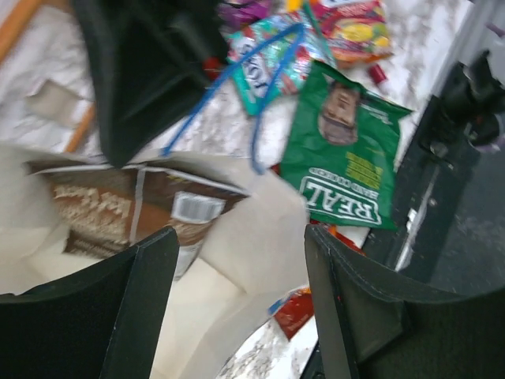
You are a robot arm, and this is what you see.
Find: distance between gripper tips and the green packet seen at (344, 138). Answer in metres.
0.393 metres.
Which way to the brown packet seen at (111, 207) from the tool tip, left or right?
Left.
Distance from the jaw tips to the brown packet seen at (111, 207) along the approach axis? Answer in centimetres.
9.5 centimetres.
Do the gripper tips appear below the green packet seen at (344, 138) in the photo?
Yes.
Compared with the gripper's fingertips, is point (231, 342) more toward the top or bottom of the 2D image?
Bottom.
